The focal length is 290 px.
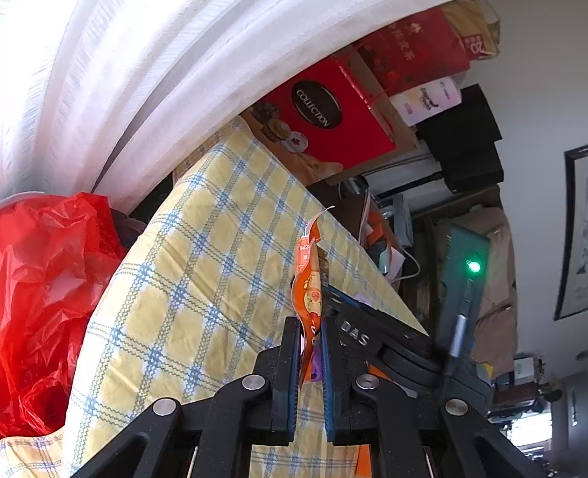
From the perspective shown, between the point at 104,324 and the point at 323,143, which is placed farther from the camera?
the point at 323,143

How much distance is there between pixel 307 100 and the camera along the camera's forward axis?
1.620 ft

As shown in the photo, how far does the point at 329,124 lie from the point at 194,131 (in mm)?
363

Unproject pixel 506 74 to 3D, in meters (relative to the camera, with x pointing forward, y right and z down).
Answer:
(0.673, 0.720, -0.584)

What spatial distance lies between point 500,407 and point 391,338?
336.9cm

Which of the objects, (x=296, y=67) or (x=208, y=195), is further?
(x=208, y=195)

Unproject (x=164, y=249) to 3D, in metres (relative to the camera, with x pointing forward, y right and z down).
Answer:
(0.185, -0.089, 0.006)

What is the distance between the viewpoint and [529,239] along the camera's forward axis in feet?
3.80

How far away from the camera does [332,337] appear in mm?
104

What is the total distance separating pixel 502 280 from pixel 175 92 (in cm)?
144.5

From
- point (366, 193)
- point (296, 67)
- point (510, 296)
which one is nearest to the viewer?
point (296, 67)

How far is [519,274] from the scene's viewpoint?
134.7cm

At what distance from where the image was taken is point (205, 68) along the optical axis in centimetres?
17.0

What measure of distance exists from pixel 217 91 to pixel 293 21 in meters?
0.08

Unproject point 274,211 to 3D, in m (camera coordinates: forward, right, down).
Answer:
(0.285, -0.019, -0.027)

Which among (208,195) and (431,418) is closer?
(431,418)

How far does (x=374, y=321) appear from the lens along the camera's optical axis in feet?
0.51

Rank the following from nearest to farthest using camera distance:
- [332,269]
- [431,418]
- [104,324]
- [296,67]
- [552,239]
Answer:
[431,418], [104,324], [296,67], [332,269], [552,239]

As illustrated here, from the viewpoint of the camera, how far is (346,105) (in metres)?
0.49

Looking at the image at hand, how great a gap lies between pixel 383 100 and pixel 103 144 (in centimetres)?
53.0

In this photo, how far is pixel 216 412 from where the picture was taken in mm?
62

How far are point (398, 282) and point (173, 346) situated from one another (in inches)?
36.21

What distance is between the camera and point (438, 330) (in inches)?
5.67
